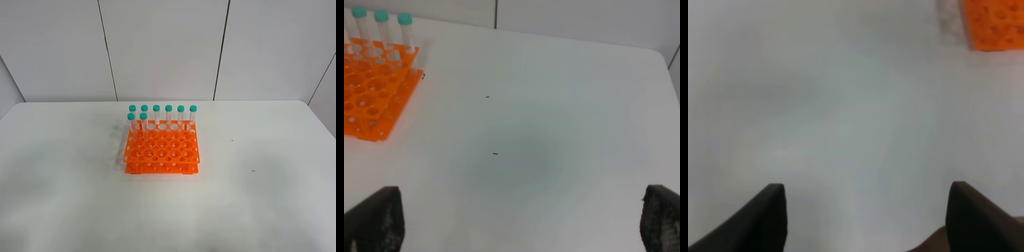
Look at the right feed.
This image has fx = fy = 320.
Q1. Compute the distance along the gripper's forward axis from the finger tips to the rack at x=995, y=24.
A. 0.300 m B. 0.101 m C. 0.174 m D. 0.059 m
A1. A

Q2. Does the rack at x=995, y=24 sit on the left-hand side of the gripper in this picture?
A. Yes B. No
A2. B

